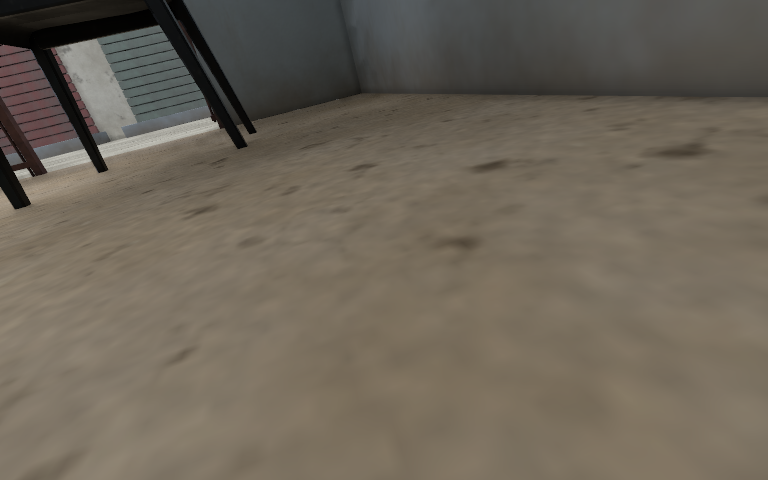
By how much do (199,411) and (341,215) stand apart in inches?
7.78

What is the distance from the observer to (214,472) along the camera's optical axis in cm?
12.1

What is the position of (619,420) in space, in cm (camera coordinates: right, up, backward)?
(6.8, -5.2, -10.7)

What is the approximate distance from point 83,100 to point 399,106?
8274 mm

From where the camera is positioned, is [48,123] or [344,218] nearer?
[344,218]

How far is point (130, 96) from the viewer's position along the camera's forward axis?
6.863 meters

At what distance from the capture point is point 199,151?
1.154m

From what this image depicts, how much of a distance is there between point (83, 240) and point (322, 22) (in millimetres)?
1948

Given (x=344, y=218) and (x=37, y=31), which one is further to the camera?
(x=37, y=31)

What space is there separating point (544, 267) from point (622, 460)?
9.8cm

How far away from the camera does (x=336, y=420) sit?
12.9cm

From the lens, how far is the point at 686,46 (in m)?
0.406

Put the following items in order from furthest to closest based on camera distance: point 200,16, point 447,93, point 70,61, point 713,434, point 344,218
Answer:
point 70,61 → point 200,16 → point 447,93 → point 344,218 → point 713,434

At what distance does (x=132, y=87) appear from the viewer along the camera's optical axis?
22.403ft

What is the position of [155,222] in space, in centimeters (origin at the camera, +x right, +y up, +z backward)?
(-27.7, 2.1, -44.7)

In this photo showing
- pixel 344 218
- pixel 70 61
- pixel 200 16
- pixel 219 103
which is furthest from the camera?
pixel 70 61

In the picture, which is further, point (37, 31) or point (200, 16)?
point (200, 16)

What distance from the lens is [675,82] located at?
1.406 ft

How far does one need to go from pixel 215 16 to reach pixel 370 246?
215.6 cm

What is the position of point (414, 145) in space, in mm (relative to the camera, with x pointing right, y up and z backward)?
(42, 132, -514)

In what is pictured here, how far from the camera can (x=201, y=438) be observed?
5.31 inches

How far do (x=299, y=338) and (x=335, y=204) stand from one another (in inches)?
7.62

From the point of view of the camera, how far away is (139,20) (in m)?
1.118
